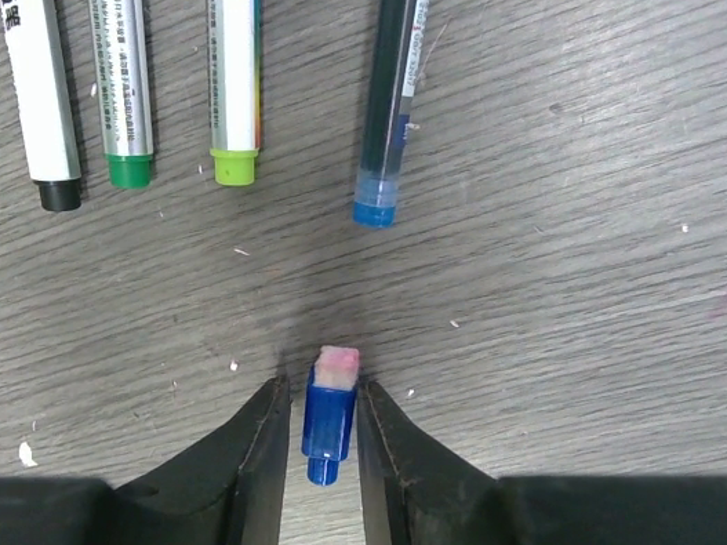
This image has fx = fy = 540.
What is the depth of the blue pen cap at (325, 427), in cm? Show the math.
Physical span ~ 1.2 cm
Opposite edges: (304, 425), (349, 431)
Span in pixels = sqrt((349 - 304)**2 + (431 - 425)**2) = 45 px
Depth = focal length * physical span / span in pixels = 540 * 1.2 / 45 = 14.4 cm
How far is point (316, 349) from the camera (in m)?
0.146
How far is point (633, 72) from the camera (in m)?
0.112
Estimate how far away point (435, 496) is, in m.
0.072
